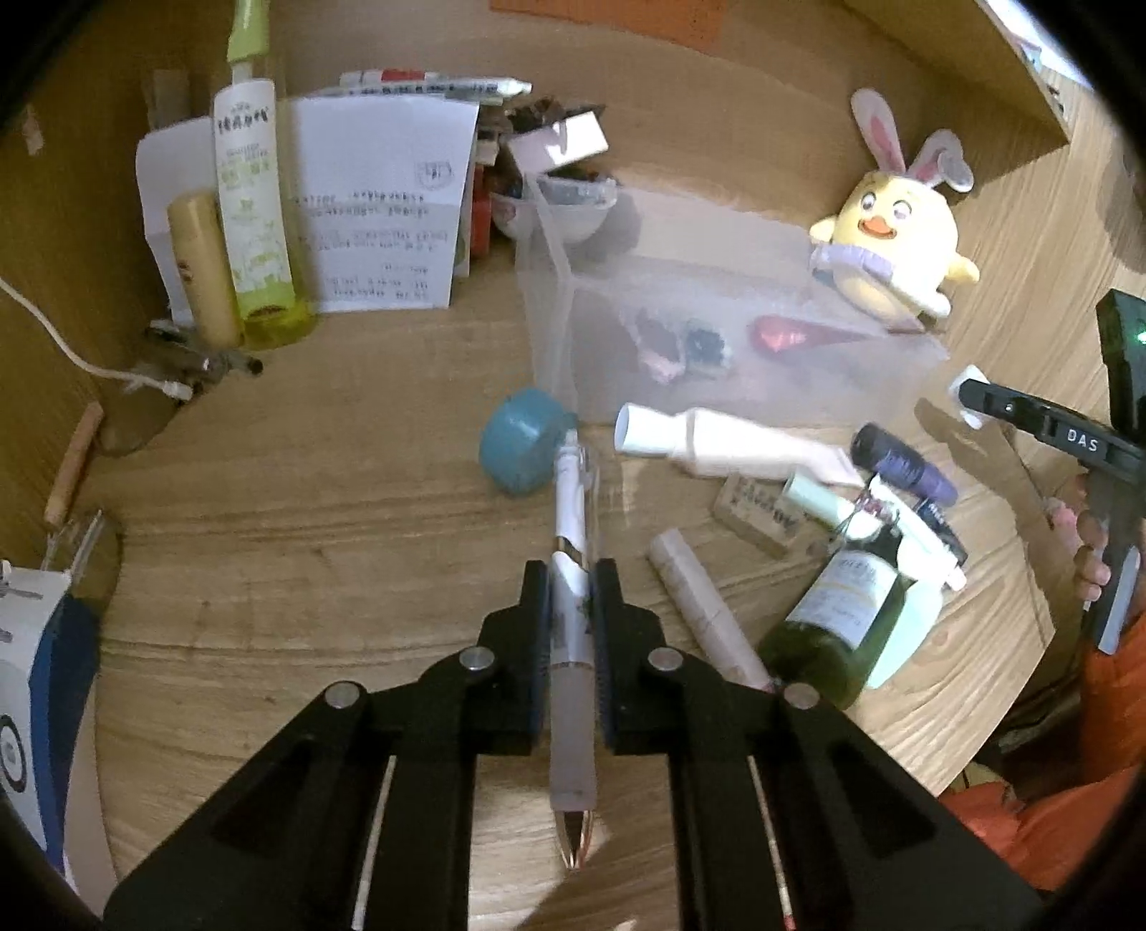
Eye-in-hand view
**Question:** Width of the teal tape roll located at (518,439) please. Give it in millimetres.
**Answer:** approximately 28 millimetres

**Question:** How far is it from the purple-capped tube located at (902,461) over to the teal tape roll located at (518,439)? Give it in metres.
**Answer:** approximately 0.217 metres

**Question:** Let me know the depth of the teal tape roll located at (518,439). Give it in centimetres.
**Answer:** approximately 14.9 centimetres

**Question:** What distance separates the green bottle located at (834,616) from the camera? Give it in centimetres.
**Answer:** approximately 11.4 centimetres

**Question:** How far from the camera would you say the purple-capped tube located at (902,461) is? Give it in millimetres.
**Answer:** approximately 203 millimetres

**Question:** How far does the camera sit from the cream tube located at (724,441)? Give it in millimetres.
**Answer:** approximately 201 millimetres

